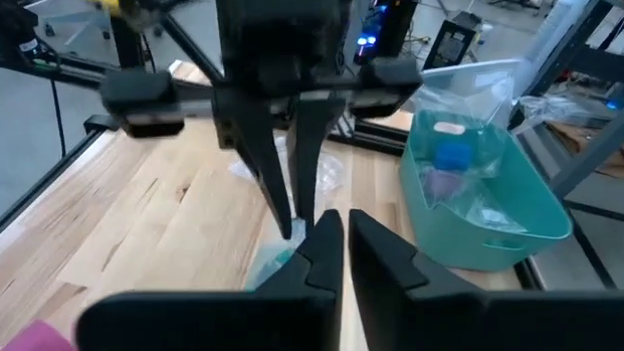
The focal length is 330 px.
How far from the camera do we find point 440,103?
1.865 feet

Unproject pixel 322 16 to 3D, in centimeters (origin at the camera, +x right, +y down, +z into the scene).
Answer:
(0.5, -7.9, 16.0)

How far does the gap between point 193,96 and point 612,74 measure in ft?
7.749

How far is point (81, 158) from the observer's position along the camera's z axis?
506 millimetres

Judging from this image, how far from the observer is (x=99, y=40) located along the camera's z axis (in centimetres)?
207.6

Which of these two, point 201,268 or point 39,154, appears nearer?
point 201,268

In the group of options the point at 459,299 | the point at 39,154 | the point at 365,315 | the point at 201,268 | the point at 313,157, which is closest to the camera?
the point at 459,299

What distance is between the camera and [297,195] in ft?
0.547

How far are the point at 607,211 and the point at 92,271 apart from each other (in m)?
2.621

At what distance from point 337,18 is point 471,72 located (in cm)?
47.4

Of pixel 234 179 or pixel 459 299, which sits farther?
pixel 234 179

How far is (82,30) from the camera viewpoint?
2.086 meters

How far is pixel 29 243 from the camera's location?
0.394 metres

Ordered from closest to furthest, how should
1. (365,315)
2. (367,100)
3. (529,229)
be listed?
(365,315), (367,100), (529,229)

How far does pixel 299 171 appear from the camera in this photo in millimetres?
165

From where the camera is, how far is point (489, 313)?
35mm

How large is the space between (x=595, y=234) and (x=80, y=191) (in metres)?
2.371

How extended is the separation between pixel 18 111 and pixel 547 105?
261.9cm

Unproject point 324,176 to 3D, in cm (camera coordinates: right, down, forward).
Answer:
(2.2, 0.2, 60.3)

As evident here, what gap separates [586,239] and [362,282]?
7.481ft

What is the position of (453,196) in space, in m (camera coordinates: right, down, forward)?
(0.247, 0.037, 0.568)

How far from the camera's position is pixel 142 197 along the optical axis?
480mm

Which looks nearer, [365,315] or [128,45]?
[365,315]
